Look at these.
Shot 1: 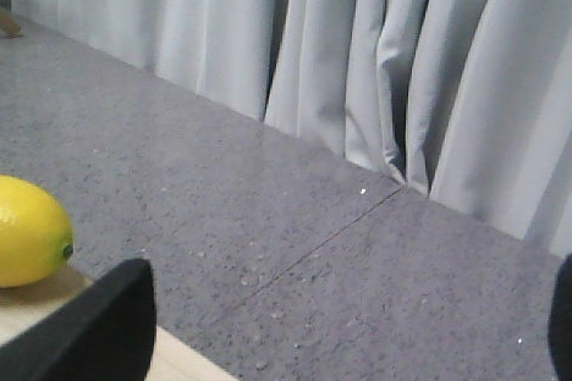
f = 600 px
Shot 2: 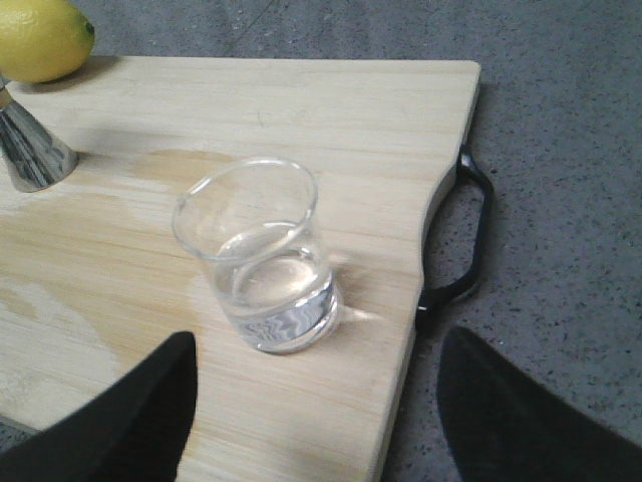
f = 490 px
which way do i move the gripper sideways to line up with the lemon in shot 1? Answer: Left.
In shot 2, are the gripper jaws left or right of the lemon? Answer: Right.
